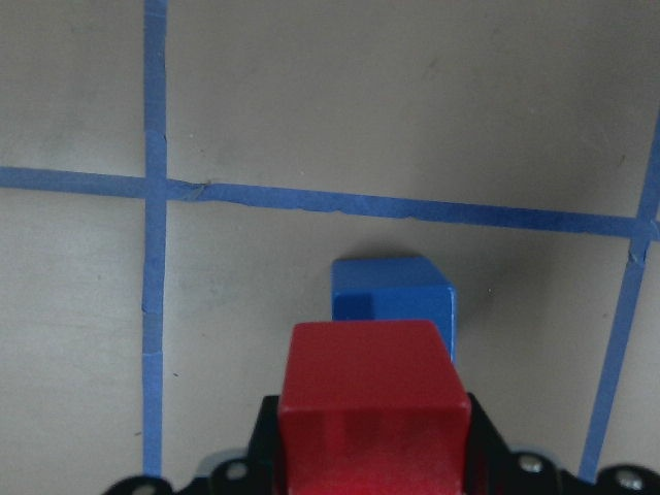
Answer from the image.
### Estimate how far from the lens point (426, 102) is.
About 22.0cm from the camera.

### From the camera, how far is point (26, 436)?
Around 25.4cm.

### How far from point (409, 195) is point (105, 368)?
That's roughly 17.7cm.

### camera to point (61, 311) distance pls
It's roughly 23.9cm from the lens.

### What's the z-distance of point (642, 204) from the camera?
About 23.1cm from the camera.

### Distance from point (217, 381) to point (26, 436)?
Approximately 10.8cm.

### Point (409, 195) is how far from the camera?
Roughly 22.9cm.

